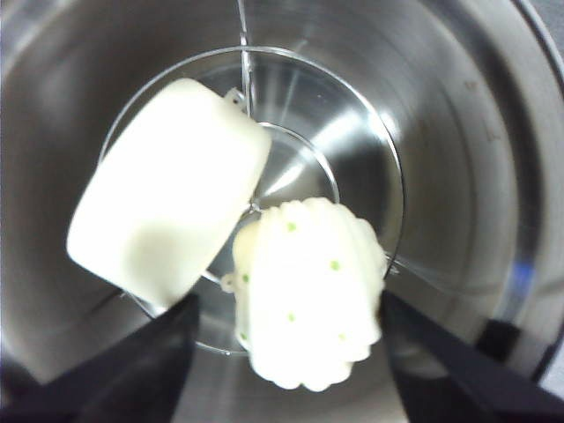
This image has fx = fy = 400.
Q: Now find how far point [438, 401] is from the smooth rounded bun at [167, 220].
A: 7.6 cm.
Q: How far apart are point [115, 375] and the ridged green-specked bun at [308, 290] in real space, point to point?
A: 5.2 cm.
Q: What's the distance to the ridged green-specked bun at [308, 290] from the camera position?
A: 10.9 cm.
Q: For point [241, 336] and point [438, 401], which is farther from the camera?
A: Point [241, 336].
